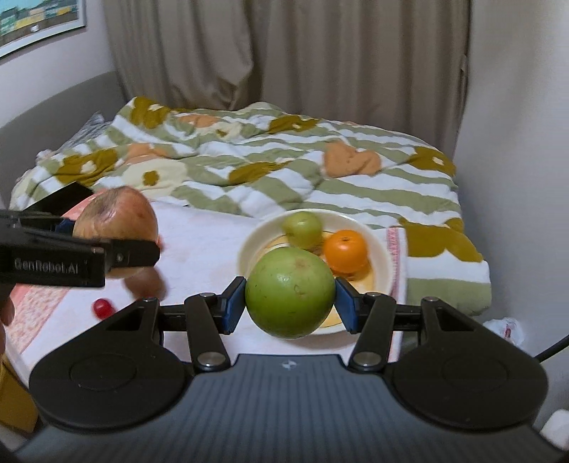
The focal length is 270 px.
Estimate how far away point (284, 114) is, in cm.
131.3
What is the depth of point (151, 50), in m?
1.259
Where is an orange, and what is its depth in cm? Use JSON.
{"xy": [345, 250], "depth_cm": 31.8}
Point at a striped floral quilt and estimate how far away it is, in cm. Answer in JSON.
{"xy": [267, 171], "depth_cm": 84.6}
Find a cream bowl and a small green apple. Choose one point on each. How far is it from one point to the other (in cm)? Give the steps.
Cream bowl: pixel (249, 246), depth ~ 35.6 cm
Small green apple: pixel (302, 229), depth ~ 34.9 cm
Offset in the image plane ~ 7.5 cm
Depth offset = 35.6 - 34.9 = 0.7 cm
Total distance = sqrt(offset in the image plane**2 + depth offset**2) = sqrt(7.5**2 + 0.7**2) = 7.5 cm
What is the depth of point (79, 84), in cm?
108.4
